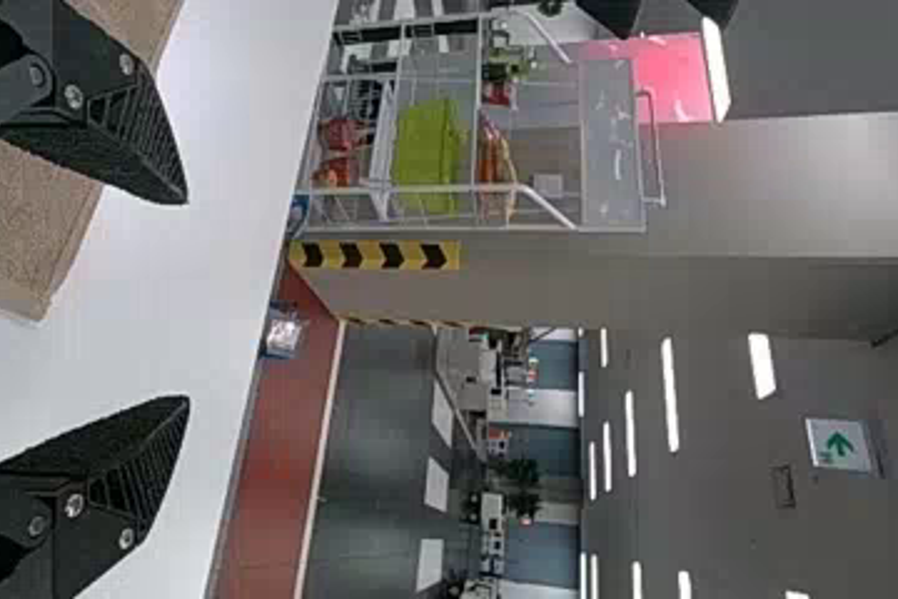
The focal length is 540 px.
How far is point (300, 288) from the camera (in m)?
2.756
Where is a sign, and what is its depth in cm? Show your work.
Position in the image: (839, 450)
Endpoints: (839, 420), (839, 467)
Size in pixels = 467 - 420 = 47 px
Physical size ≈ 22.0 cm
Distance from the camera = focal length * physical size / size in pixels = 540 * 22.0 / 47 = 252.8 cm
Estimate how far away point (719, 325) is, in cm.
260.3
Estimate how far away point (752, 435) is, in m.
3.897
